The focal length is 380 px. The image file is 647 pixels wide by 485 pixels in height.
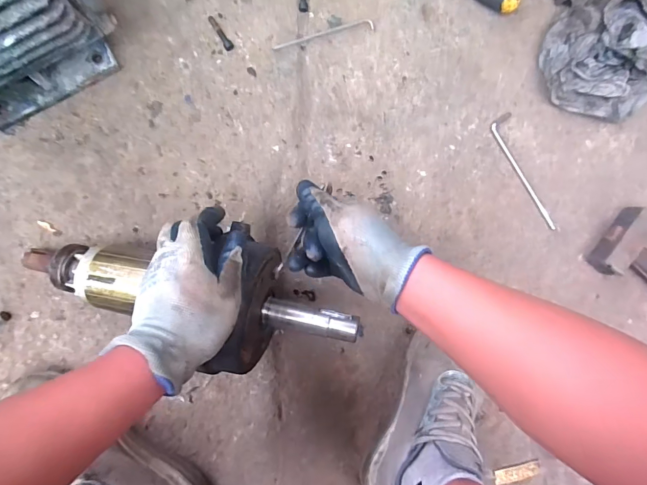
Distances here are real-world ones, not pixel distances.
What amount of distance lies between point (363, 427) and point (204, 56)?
1.876 feet

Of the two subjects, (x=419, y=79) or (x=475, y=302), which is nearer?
(x=475, y=302)

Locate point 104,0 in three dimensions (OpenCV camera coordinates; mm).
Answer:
(-241, -267, 421)

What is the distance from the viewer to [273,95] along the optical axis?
525mm

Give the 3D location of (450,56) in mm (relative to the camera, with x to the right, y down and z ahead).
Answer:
(182, -267, 551)

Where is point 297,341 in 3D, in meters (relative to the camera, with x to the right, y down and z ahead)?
(-0.038, 0.145, 0.557)

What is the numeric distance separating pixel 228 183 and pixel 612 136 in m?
0.584

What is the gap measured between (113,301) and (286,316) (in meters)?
0.201

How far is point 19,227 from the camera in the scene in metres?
0.509

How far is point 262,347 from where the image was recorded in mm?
452

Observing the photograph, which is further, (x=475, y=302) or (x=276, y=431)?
(x=276, y=431)

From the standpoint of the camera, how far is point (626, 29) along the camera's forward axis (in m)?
0.521

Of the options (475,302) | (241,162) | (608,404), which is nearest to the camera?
(608,404)

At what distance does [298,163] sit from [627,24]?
1.587ft

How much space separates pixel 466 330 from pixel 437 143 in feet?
1.085

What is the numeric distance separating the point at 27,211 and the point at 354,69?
1.580 ft

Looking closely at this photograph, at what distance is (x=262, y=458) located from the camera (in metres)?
0.561

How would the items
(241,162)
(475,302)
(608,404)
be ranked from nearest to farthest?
(608,404) → (475,302) → (241,162)

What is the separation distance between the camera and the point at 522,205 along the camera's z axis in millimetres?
581

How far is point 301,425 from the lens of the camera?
0.565 meters

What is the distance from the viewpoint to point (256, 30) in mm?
515

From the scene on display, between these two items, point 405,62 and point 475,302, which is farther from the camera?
point 405,62

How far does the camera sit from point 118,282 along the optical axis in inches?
17.06
